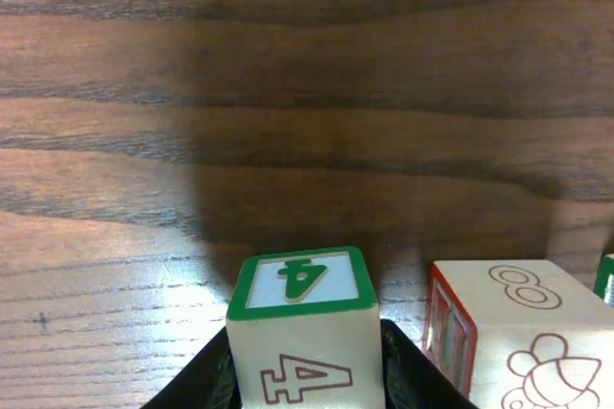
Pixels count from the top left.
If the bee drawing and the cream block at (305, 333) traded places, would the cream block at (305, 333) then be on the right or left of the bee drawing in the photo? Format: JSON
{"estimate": "right"}

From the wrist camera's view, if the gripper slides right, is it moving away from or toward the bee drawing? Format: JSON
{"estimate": "toward"}

